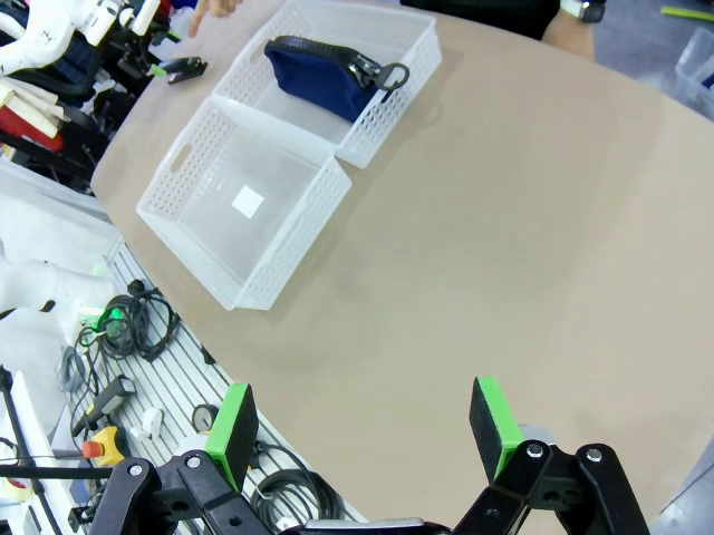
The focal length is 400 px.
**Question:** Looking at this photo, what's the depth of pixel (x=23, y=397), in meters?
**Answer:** Roughly 0.850 meters from the viewpoint.

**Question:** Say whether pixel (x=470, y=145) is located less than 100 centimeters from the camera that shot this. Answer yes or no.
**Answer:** Yes.

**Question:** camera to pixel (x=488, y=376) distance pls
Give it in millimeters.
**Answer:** 373 millimeters from the camera.

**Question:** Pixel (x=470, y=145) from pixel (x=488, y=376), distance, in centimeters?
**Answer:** Estimated: 25.8 centimeters.

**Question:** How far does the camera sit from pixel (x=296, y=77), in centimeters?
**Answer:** 54.1 centimeters from the camera.

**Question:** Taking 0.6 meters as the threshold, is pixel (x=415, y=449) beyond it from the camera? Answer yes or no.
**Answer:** No.

